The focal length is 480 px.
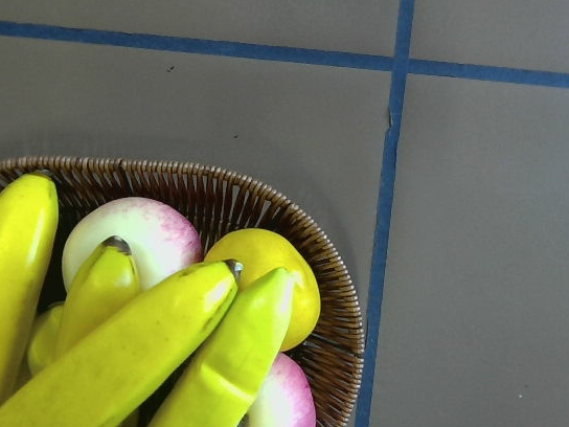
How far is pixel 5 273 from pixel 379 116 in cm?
24.9

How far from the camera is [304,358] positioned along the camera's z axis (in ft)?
1.07

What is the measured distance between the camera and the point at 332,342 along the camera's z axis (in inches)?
12.33

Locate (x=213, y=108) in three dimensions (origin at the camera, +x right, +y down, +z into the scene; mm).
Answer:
(-49, -74, 340)

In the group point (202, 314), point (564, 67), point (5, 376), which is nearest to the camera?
point (202, 314)

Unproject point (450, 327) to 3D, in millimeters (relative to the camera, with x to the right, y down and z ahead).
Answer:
(118, 81, 342)

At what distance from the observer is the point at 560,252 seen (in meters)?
0.34

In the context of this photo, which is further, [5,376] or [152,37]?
[152,37]

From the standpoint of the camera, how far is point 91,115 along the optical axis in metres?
0.34

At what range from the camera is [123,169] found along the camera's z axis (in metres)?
0.30

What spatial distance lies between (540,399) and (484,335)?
0.06 metres

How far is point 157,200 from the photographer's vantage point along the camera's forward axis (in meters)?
0.32

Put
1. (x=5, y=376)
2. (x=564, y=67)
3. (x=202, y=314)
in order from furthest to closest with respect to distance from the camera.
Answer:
(x=564, y=67), (x=5, y=376), (x=202, y=314)

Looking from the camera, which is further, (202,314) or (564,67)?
(564,67)

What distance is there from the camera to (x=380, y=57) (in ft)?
1.09

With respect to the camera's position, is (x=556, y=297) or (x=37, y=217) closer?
(x=37, y=217)

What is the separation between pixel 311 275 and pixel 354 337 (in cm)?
5.1

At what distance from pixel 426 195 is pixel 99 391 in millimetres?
238

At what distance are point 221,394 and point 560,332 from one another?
252 millimetres

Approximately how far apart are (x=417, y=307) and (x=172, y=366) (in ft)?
0.63

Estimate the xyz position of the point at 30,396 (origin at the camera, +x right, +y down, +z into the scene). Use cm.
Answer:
(-10.8, 7.8, 21.0)

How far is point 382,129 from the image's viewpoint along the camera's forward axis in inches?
13.25

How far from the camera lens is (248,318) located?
0.23 m
